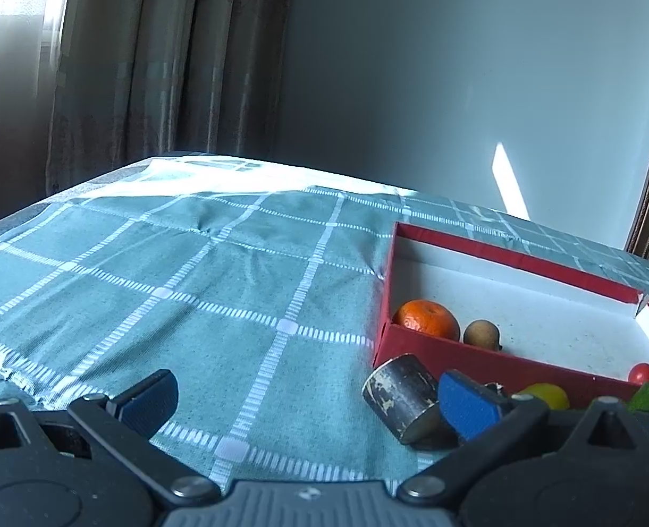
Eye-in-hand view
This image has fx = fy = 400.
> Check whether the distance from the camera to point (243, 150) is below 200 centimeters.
Yes.
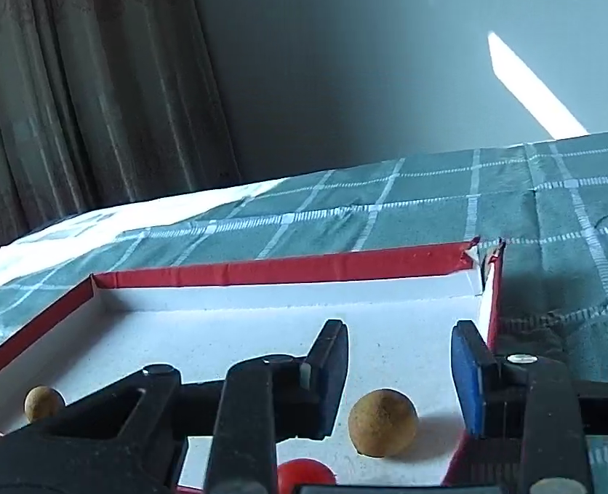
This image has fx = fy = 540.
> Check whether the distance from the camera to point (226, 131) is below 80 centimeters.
No.
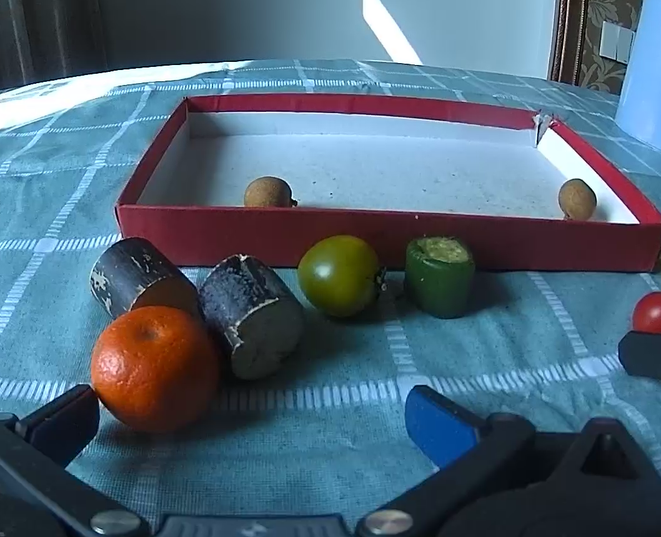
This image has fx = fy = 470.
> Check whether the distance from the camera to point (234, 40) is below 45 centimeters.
No.
